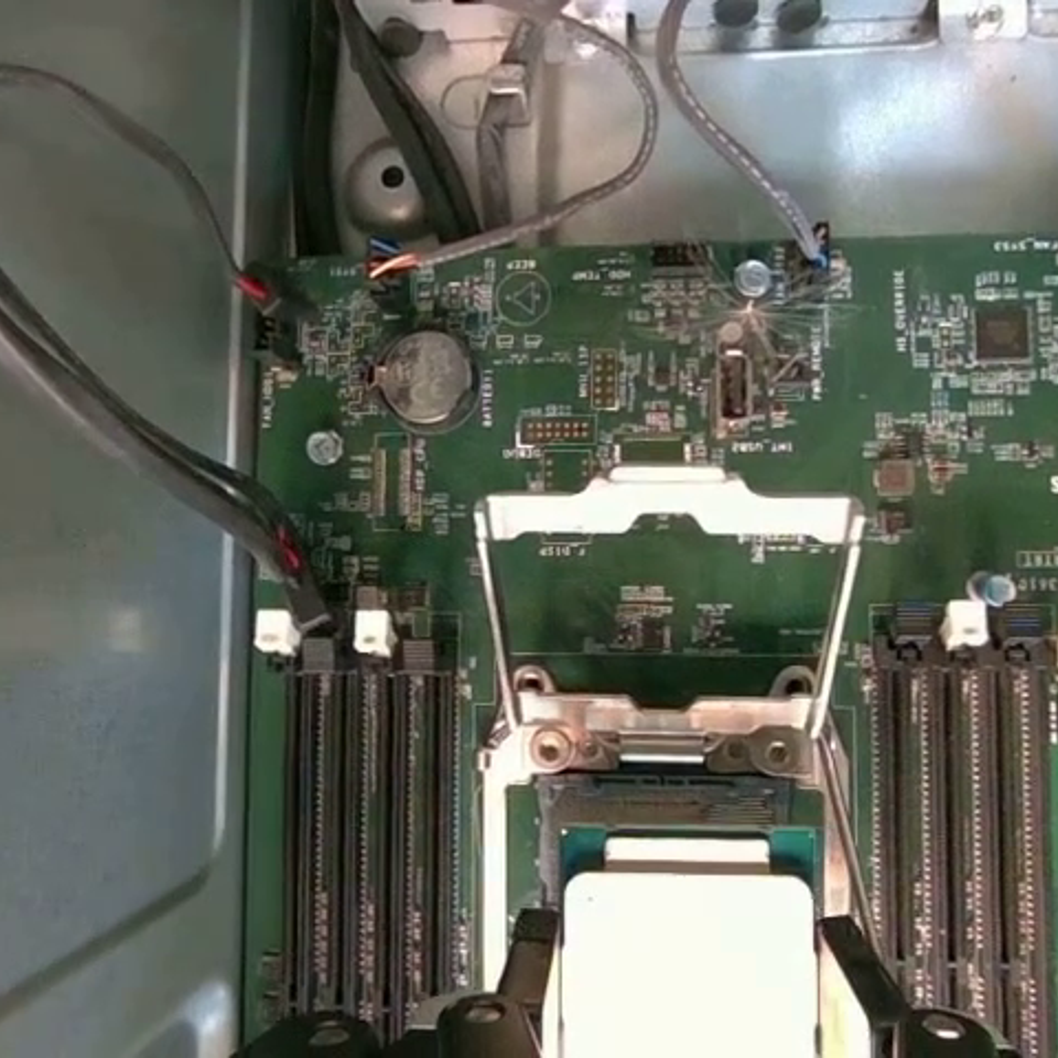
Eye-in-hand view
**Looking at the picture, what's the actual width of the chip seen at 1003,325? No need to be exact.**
11 millimeters.

